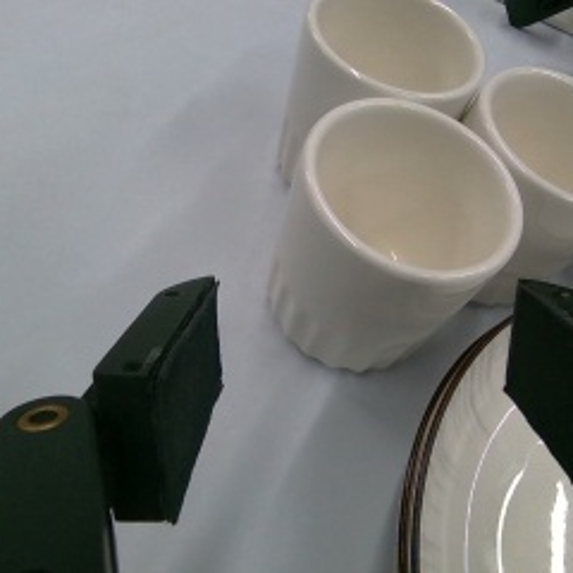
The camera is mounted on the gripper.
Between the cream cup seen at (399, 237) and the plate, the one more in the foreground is the plate.
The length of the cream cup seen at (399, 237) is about 8.4cm.
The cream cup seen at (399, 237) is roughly 5.7cm across.
